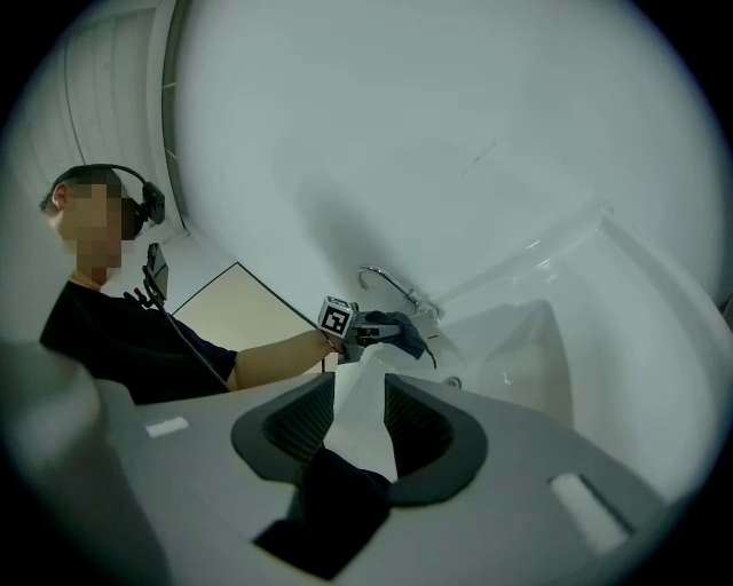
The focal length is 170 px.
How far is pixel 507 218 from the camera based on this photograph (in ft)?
0.96

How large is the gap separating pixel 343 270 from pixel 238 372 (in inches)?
18.91

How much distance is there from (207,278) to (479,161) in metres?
1.92

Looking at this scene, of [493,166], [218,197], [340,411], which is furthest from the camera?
[218,197]

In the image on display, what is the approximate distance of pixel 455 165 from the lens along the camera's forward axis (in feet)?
0.93

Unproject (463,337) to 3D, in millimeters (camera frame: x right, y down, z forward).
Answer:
(272, 132, 426)

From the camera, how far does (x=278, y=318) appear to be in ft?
3.64

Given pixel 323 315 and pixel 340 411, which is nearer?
pixel 323 315

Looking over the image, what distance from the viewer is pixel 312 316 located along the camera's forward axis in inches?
43.99

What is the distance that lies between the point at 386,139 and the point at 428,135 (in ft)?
0.30

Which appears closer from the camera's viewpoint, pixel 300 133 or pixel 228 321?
pixel 300 133

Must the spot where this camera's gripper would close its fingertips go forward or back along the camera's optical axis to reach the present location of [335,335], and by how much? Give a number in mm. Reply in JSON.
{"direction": "forward", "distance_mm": 270}

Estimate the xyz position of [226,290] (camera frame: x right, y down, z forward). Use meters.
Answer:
(-0.999, 0.008, 1.065)

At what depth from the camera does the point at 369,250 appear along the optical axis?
0.54m

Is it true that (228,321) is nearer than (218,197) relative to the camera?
No

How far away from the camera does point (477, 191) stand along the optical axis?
296 mm

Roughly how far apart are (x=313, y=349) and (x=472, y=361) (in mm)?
430

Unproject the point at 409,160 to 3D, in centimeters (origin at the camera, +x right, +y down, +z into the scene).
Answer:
(10.0, -28.0, 32.0)

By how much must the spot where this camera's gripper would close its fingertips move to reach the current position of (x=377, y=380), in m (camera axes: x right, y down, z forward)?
(0.060, 0.303, 0.518)

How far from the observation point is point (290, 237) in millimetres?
682

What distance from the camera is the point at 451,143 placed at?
0.26 m

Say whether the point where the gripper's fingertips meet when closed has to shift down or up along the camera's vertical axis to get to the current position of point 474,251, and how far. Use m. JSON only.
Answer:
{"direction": "up", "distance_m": 0.146}

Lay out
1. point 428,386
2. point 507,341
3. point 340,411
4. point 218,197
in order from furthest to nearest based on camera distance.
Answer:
1. point 218,197
2. point 340,411
3. point 507,341
4. point 428,386

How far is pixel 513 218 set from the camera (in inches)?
11.22

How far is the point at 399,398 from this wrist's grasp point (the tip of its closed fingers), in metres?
0.04

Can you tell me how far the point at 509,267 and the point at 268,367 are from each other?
0.63 m

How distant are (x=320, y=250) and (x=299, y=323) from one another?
68.8 centimetres
